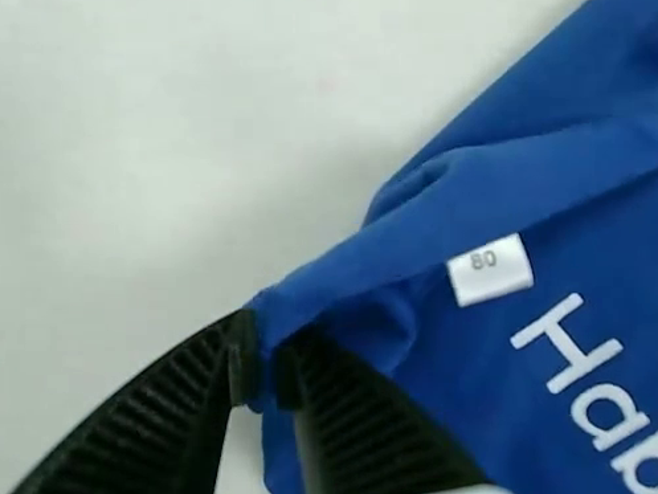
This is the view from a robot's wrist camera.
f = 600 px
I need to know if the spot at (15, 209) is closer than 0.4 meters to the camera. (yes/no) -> Yes.
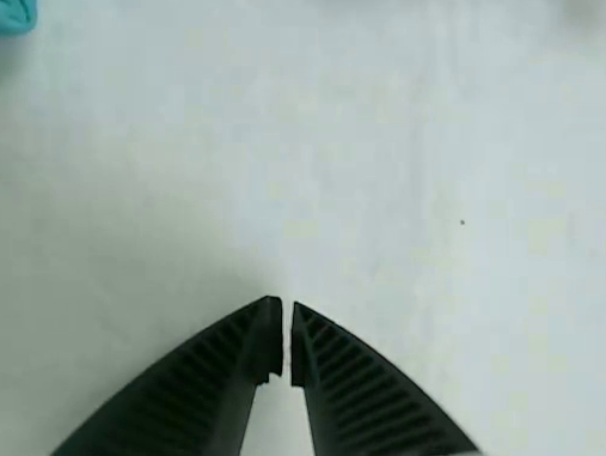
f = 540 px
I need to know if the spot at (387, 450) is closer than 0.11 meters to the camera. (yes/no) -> Yes.
